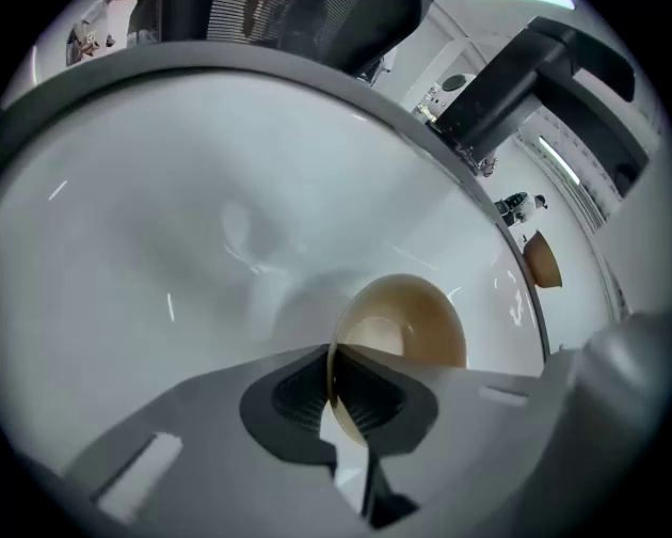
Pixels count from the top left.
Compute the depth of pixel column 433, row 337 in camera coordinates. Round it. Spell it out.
fourteen centimetres
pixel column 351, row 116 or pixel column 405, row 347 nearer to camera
pixel column 351, row 116
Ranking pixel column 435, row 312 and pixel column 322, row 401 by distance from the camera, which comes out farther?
pixel column 435, row 312
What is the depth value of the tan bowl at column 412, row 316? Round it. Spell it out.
fourteen centimetres
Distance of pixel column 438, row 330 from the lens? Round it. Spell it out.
thirteen centimetres
